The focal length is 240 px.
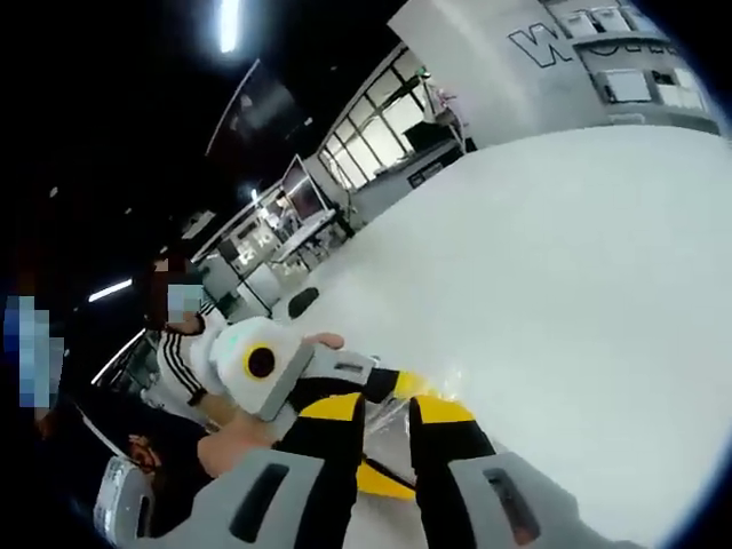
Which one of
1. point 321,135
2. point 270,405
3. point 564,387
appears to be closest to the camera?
point 564,387

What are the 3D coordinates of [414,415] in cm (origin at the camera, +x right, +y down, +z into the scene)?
(1.4, 5.4, 8.9)

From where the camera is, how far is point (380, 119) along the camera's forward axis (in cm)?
377.4

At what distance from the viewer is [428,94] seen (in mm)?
2016

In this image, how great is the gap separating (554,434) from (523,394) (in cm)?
4.5

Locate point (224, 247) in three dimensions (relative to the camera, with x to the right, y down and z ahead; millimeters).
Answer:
(-2412, -578, 3145)

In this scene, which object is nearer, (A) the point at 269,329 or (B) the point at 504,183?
(A) the point at 269,329

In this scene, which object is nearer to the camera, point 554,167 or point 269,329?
point 269,329

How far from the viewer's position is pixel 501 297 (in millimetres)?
245

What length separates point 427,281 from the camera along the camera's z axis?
362 mm

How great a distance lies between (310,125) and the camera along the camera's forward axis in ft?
2.010

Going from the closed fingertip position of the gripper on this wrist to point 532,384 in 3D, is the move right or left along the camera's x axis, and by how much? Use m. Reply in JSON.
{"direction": "right", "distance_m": 0.107}

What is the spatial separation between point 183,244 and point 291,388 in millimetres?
6301

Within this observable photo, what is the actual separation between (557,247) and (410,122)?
4.176 metres

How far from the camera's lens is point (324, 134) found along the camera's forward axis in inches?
180.49

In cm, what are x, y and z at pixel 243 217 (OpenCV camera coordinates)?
(-317.2, -154.7, 476.8)

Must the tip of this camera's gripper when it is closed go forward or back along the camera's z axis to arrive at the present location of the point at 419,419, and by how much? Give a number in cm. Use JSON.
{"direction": "back", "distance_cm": 4.6}

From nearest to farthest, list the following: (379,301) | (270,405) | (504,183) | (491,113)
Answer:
(270,405)
(379,301)
(504,183)
(491,113)

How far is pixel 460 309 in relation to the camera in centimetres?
27.3

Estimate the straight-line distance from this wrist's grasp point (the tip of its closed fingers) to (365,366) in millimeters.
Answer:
63

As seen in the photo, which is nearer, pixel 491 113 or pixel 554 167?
pixel 554 167

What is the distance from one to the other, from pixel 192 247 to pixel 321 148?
3.969 meters

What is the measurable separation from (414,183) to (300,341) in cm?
244.1

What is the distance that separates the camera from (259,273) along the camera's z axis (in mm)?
3470

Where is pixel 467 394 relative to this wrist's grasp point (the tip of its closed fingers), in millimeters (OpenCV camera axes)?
(62, 37, 53)

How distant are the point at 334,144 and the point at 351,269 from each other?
555.5 centimetres

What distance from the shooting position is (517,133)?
185.3cm
